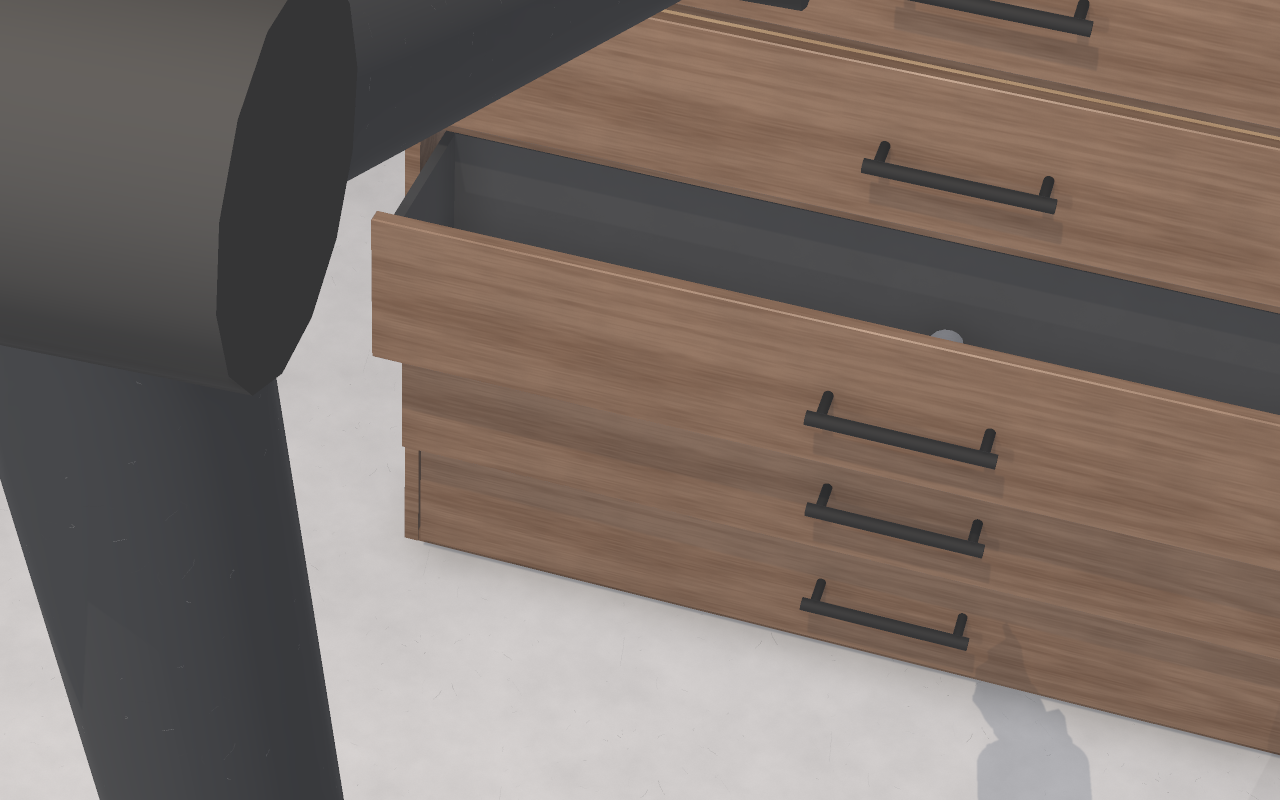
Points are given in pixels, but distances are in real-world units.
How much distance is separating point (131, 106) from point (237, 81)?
0.53 inches

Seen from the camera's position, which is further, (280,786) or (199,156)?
(280,786)

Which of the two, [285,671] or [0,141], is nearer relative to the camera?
[0,141]

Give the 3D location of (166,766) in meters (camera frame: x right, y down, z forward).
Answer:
(-0.081, 0.063, 0.448)

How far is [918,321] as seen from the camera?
2036 millimetres

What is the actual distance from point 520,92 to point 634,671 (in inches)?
20.62

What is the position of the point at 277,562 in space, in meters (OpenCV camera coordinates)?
(-0.058, 0.026, 0.422)

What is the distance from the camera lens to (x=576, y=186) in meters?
2.049

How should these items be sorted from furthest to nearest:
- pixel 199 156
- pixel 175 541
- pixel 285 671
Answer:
pixel 285 671 > pixel 175 541 > pixel 199 156

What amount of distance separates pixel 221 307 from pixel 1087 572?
5.709 feet

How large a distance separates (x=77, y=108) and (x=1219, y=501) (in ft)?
5.274

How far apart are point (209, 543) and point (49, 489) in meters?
0.027

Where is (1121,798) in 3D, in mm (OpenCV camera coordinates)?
(389, 322, 2117)

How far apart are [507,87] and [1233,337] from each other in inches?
60.04

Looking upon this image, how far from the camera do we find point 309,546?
7.489 ft

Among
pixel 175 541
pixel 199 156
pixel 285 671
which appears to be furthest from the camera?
pixel 285 671

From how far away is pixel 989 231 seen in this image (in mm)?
1906

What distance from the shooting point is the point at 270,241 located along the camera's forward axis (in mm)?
349

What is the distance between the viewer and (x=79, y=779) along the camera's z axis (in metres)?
2.068

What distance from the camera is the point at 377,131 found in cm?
42.1

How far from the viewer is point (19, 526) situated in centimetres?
41.1

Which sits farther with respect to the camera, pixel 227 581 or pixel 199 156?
pixel 227 581

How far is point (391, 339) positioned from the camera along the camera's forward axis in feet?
6.520
